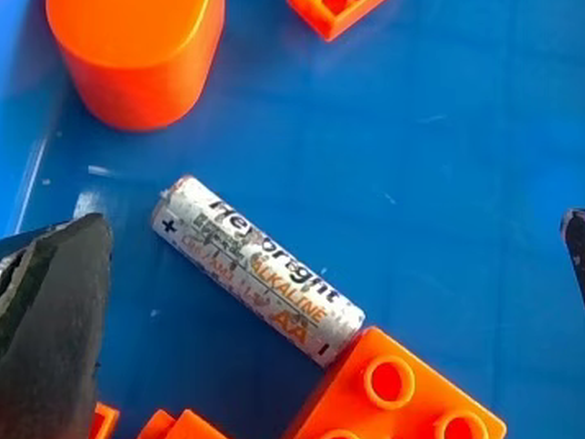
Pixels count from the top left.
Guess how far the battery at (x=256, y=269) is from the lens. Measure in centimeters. 12.7
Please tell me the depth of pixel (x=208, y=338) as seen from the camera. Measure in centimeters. 13.4
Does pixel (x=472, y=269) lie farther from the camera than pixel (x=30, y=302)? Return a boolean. true
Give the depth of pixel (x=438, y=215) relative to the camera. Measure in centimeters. 14.6
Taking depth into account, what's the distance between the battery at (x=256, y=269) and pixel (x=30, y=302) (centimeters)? 6.1
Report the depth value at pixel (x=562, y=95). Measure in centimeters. 15.7
